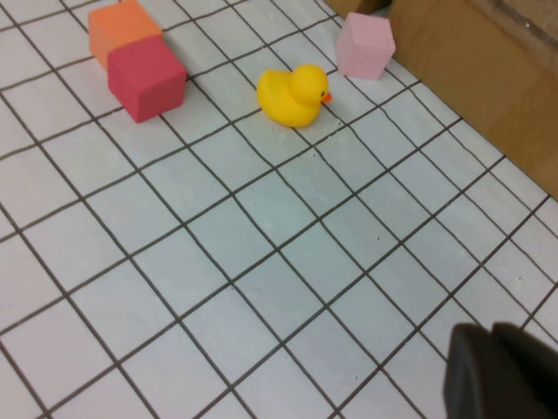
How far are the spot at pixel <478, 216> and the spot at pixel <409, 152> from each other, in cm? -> 7.2
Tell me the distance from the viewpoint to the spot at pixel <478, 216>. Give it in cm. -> 40.7
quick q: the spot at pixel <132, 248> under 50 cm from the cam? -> Yes
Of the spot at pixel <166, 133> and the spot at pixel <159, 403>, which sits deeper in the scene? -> spot at pixel <166, 133>
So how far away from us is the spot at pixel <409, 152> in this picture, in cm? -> 41.9
